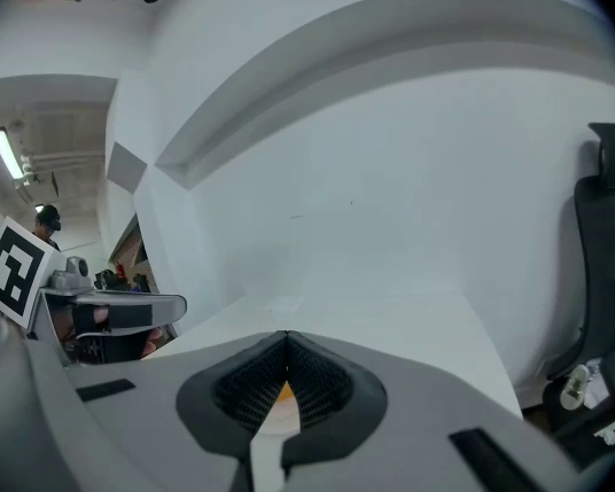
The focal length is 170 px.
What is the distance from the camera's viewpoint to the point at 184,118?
435mm

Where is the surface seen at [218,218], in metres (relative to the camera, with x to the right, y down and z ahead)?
(-0.384, -0.120, 0.689)

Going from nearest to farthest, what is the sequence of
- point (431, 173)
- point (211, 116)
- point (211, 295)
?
point (431, 173) → point (211, 116) → point (211, 295)

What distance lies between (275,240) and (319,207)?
0.641 ft

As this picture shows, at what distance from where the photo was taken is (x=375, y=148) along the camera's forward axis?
1.293 feet

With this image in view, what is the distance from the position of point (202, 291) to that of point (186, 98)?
0.844 metres

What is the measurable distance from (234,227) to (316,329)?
49.2 centimetres

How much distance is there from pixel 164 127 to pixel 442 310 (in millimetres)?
1124

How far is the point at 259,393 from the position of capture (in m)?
0.076

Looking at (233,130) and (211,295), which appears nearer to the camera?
(233,130)

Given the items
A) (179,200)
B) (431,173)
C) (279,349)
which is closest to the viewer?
(279,349)

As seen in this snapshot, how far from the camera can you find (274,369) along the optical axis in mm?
91

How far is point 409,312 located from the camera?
387 mm

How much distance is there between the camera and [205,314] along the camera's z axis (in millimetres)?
761

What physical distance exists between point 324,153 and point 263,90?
0.991 feet

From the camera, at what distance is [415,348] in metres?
0.279

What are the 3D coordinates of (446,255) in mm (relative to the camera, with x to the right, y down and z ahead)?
(360, 24, 387)

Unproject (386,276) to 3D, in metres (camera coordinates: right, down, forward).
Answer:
(0.222, 0.087, 0.469)

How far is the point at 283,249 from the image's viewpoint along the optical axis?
585 mm

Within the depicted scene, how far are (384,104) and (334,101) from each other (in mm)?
136

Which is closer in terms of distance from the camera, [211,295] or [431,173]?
[431,173]

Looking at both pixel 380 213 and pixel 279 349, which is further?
pixel 380 213

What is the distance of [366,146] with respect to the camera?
1.315 feet
